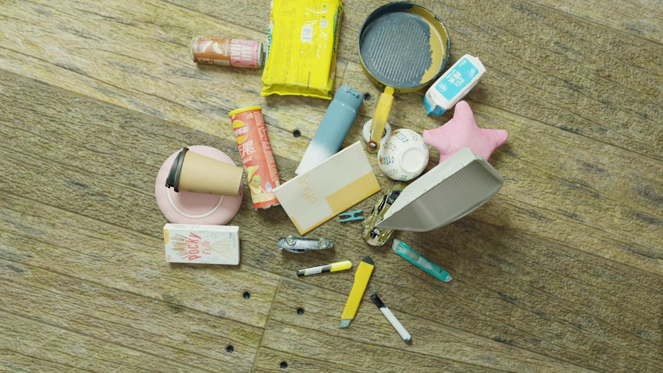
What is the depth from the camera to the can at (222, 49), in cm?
101.6
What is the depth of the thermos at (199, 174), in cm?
96.7
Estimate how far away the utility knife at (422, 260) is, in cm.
105.8
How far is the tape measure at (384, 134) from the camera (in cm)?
104.1
